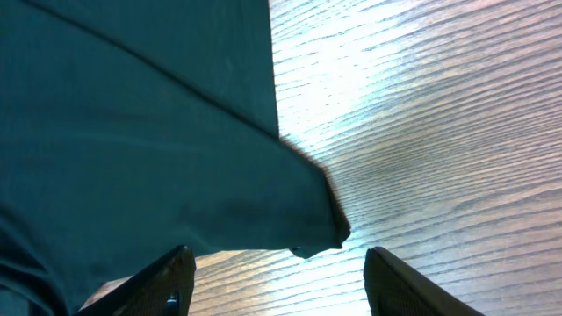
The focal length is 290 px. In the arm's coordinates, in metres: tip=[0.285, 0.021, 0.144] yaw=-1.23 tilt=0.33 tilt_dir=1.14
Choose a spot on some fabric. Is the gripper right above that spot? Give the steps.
Fabric: pixel (149, 167)
Where the gripper would land: (322, 162)
Error right in the picture: about -0.171 m
Error up in the picture: about -0.013 m
Picture right, in the arm's axes = (cos(yaw), sin(yaw)) = (cos(-1.23), sin(-1.23)) = (0.334, -0.942)
Picture up, in the arm's axes = (-sin(yaw), cos(yaw)) = (0.942, 0.334)
Move = error right * picture right + error up * picture up = -0.171 * (0.334, -0.942) + (-0.013) * (0.942, 0.334) = (-0.069, 0.157) m
Target = tip + move = (0.285, 0.021) + (-0.069, 0.157) = (0.216, 0.178) m
Distance to move = sqrt((-0.069)^2 + 0.157^2) = 0.171 m
Lined up (within 0.02 m)? 0.171 >= 0.02, so no
